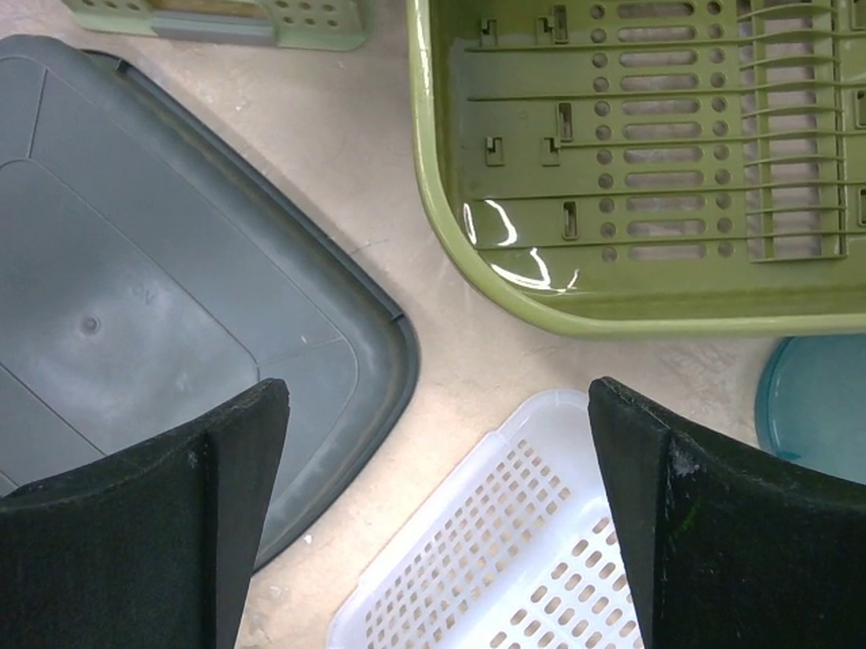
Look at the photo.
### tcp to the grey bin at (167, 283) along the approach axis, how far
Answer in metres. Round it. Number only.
0.13

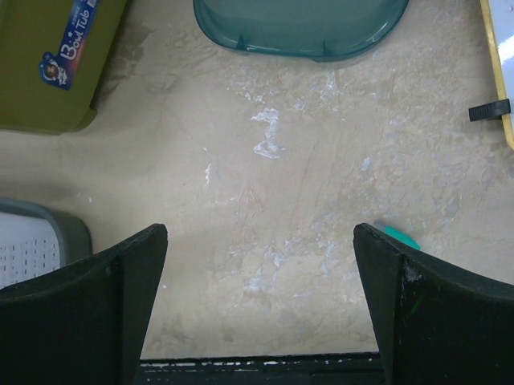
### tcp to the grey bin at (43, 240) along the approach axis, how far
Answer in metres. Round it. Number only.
0.12

